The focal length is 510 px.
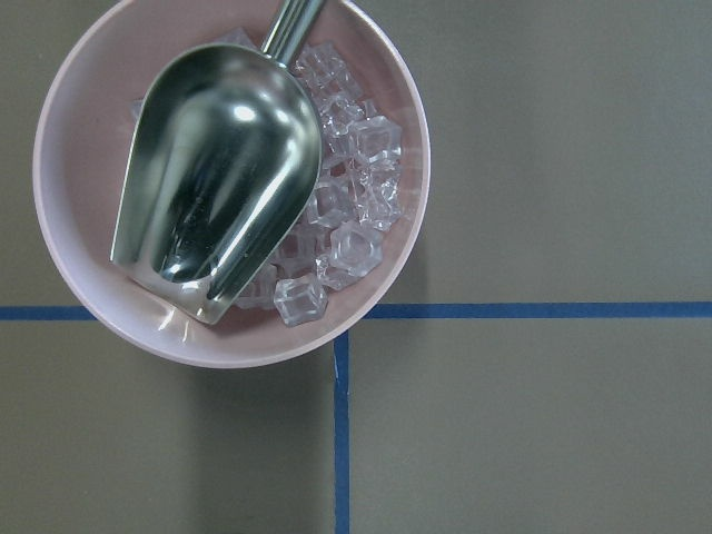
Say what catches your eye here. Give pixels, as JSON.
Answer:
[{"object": "pink bowl", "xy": [67, 279]}]

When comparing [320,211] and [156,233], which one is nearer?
[156,233]

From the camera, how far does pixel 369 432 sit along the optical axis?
343mm

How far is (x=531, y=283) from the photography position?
0.339 meters

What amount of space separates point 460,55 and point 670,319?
0.222 metres

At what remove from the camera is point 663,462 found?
0.333 meters

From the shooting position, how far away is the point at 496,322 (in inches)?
13.37

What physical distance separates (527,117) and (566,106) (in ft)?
0.086

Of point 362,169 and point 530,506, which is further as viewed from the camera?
point 530,506

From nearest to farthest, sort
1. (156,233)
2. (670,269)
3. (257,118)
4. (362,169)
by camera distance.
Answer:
(257,118) → (156,233) → (362,169) → (670,269)

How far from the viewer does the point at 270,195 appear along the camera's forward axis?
25.7 cm

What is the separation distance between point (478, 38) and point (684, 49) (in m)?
0.134

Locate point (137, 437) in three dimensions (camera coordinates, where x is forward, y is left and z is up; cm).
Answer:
(35.2, 15.1, -11.8)

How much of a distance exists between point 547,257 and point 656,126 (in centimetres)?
11.1

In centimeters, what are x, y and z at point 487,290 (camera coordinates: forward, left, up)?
(34.0, -8.6, -1.7)

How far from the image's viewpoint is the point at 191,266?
0.274 meters

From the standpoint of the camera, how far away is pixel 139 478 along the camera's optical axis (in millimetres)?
352

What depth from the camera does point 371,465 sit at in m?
0.343
